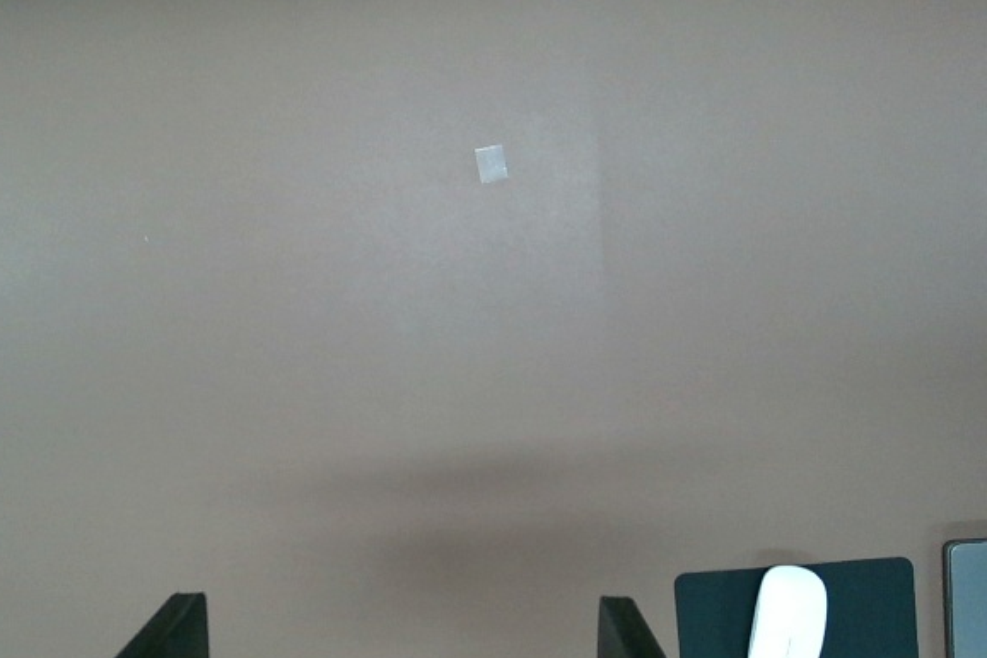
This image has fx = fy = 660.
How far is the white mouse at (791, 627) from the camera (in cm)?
55.0
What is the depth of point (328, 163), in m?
0.58
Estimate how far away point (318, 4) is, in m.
0.57
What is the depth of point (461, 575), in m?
0.61
